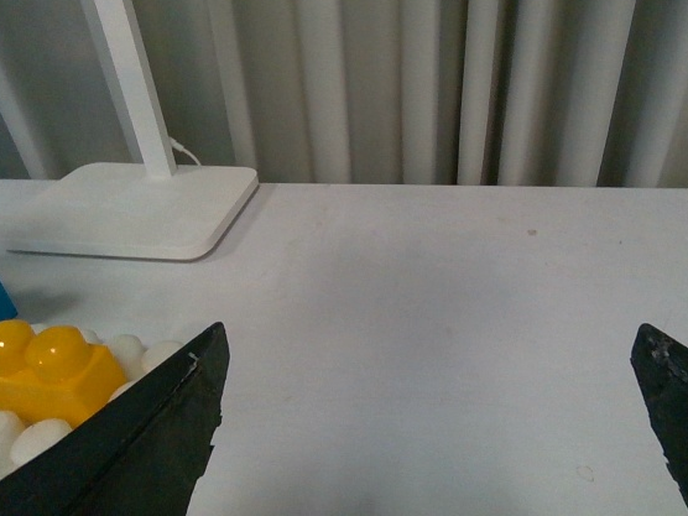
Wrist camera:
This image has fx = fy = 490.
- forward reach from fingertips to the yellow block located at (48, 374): 88 mm
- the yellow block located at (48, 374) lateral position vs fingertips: left by 165 mm
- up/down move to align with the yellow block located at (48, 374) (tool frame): down by 107 mm
